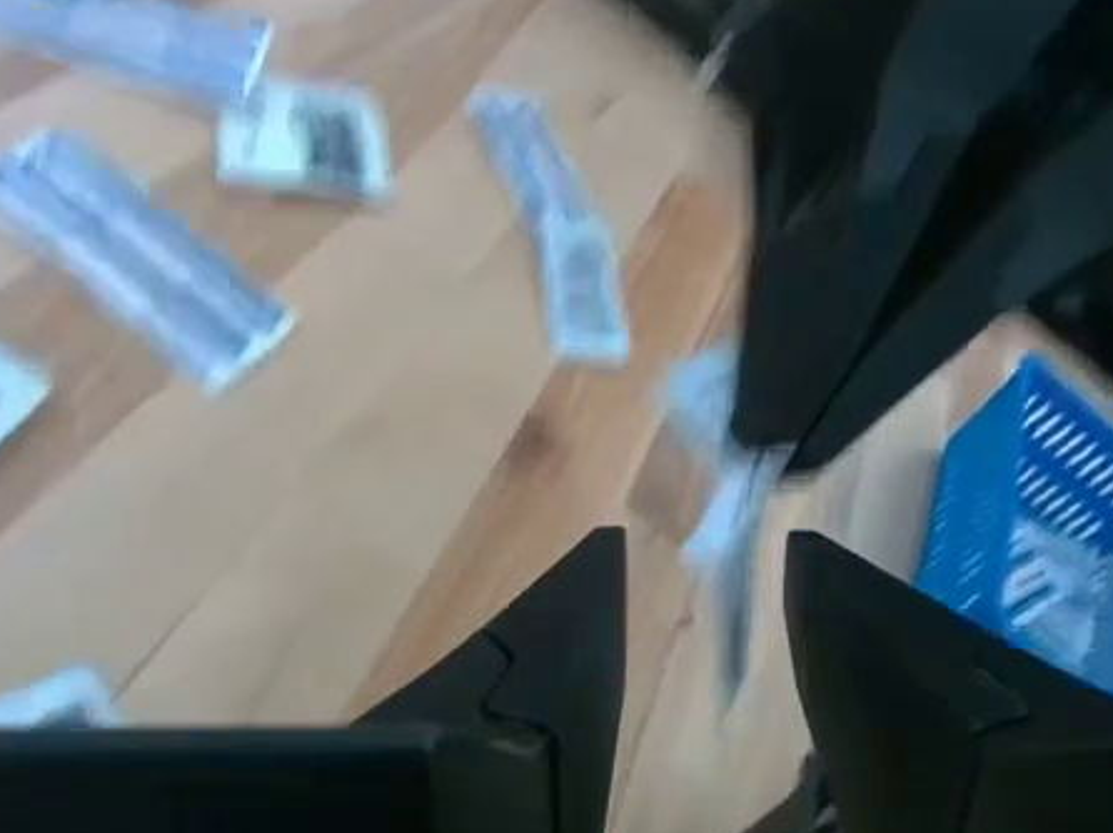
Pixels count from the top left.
<question>For a grab at the centre of this view, which way would the grab be too far relative to the blue basket located at (1046, 480), left or right?
(a) right
(b) left</question>
<answer>(b) left</answer>
<question>Say someone nudges the small packet located at (305, 140) straight toward the middle of the picture. Would it slide left or right?
(a) left
(b) right</question>
<answer>(b) right</answer>
<question>Which way does the blue basket located at (1046, 480) travel if it's shoved outward, away from the photo's middle, right or left?
(a) left
(b) right</question>
<answer>(b) right</answer>
